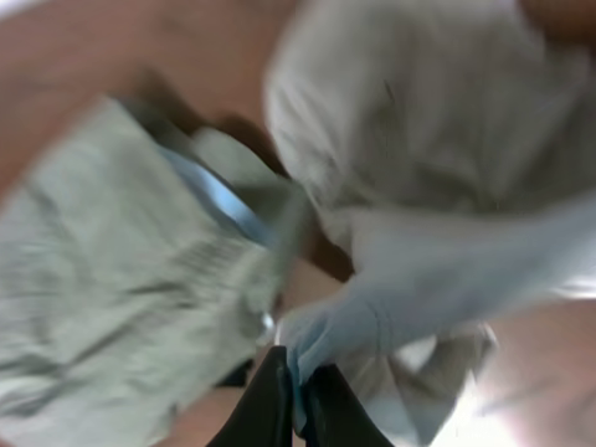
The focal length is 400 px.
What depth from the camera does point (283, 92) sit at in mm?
379

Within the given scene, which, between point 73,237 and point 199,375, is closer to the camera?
point 199,375

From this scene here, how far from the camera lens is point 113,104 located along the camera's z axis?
0.347m

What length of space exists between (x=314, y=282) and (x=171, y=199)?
0.156 m

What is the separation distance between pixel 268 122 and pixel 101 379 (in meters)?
0.265

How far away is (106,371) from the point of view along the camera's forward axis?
11.26 inches

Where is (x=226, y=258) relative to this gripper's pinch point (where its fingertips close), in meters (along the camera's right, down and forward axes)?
(-0.050, -0.009, 0.190)

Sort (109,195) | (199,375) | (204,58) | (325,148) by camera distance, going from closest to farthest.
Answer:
(199,375)
(109,195)
(325,148)
(204,58)

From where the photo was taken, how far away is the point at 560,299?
1.106 ft

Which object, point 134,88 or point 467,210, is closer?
point 467,210

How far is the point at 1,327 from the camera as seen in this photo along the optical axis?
31.1cm

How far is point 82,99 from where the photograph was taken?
1.509 feet

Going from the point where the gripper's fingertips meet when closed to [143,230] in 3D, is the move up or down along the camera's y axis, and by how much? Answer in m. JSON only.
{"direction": "up", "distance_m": 0.028}

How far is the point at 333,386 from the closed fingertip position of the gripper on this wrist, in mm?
26

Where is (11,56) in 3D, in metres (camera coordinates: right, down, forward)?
(-0.348, -0.203, 0.486)

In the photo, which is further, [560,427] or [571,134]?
[560,427]

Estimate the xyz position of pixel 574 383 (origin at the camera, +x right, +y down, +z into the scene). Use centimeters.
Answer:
(23.3, 13.5, 33.6)

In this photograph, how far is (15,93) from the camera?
48.4 centimetres

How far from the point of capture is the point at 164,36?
436mm

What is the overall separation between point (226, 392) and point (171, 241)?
0.621ft

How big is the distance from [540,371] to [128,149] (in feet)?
1.310

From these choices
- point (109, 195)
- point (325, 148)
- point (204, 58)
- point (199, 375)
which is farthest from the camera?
point (204, 58)

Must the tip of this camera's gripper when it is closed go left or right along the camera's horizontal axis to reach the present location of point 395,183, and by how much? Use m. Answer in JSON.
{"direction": "right", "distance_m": 0.084}

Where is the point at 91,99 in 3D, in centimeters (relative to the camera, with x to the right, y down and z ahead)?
(-23.6, -14.1, 45.7)

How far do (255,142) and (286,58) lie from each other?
0.085 meters

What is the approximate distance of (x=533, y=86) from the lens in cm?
31.8

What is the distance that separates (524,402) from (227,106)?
0.392 metres
